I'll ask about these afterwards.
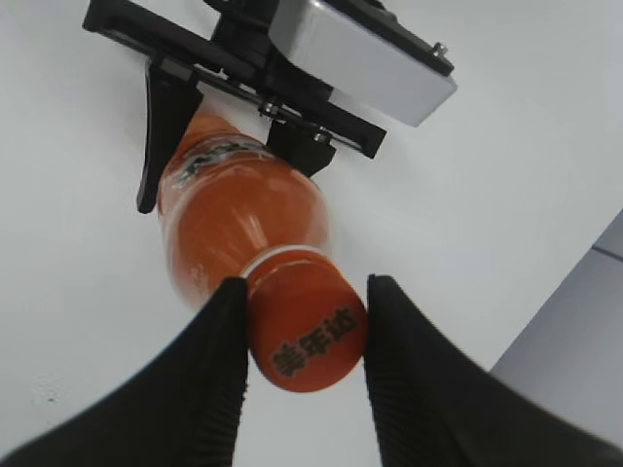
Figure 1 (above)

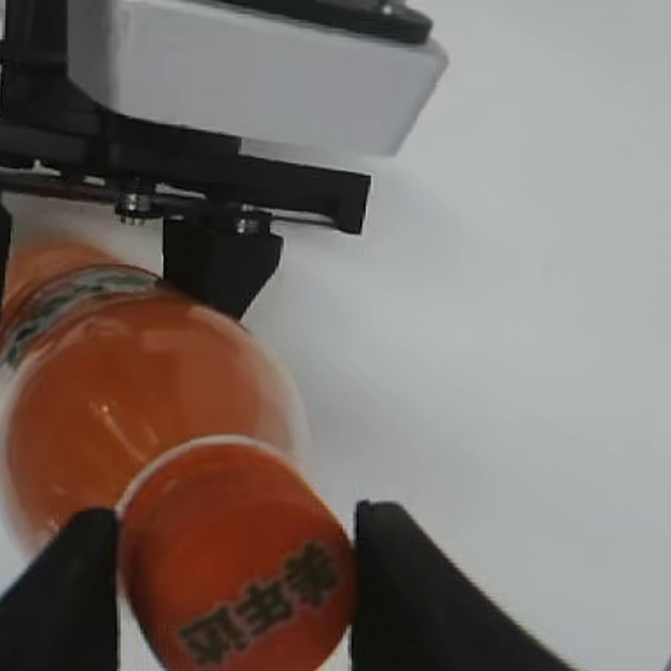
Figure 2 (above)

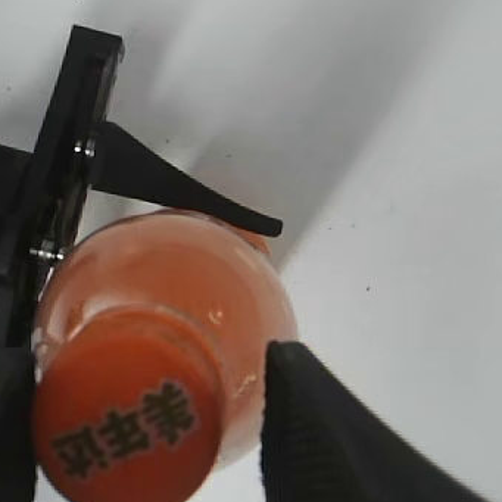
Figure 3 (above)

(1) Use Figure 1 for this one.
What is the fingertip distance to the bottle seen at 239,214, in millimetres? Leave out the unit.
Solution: 41
